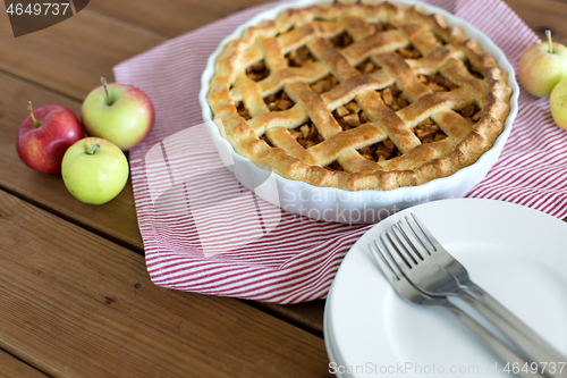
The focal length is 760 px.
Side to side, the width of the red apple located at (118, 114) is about 2.6 in.
